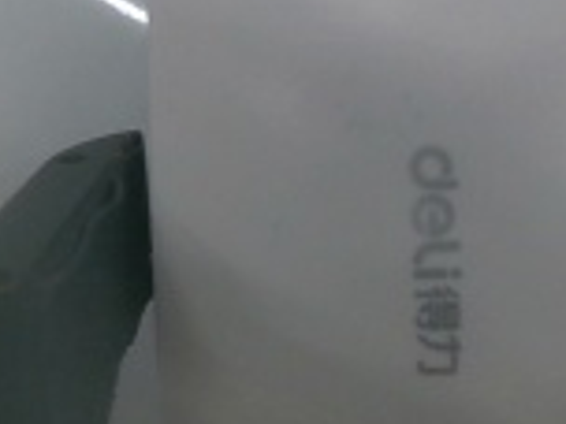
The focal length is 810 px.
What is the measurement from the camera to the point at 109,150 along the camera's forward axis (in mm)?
91

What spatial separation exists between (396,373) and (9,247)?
0.127ft

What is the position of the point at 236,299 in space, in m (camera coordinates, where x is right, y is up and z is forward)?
(-0.005, -0.009, 0.085)

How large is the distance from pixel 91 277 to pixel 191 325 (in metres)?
0.013

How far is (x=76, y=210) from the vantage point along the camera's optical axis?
0.081 m

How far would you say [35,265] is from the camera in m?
0.072

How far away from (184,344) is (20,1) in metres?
0.065

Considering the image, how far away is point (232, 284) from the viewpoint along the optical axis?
0.279ft

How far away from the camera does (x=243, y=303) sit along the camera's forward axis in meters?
0.085

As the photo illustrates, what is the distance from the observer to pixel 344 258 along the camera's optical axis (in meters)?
0.082

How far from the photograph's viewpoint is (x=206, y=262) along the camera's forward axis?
0.281ft

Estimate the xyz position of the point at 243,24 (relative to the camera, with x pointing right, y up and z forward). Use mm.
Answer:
(-4, 20, 83)

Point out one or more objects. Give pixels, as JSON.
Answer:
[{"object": "eraser", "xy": [448, 150]}]

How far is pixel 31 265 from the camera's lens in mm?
72
